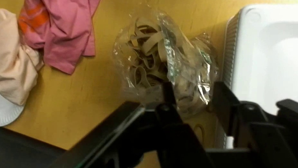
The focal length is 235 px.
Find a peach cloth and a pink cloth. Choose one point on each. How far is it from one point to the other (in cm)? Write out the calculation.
Peach cloth: pixel (8, 56), depth ≈ 52.9 cm
Pink cloth: pixel (71, 21), depth ≈ 51.8 cm
Gap across the image ≈ 16.4 cm
Depth gap = 52.9 - 51.8 = 1.1 cm
Distance = √(gap across the image² + depth gap²) = √(16.4² + 1.1²) = 16.4 cm
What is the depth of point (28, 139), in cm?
62.5
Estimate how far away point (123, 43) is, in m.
0.369
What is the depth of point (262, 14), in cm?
31.3
